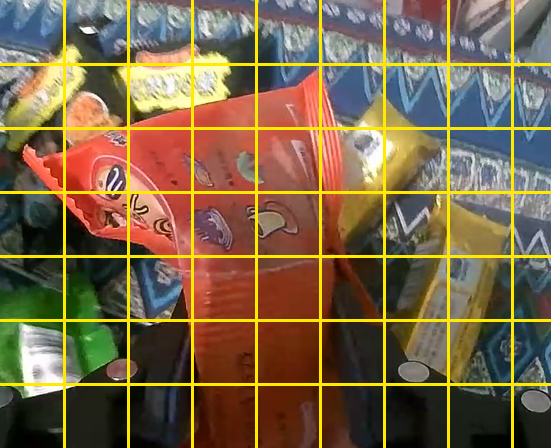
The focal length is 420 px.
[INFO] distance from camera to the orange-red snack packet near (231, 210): 10cm
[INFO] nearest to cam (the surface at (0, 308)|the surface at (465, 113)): The surface at (0, 308)
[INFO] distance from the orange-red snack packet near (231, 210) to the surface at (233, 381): 4cm
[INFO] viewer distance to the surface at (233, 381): 9cm
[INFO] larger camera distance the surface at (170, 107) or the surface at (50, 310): The surface at (170, 107)
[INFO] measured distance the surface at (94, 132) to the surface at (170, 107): 4cm
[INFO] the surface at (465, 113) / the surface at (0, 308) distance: 25cm
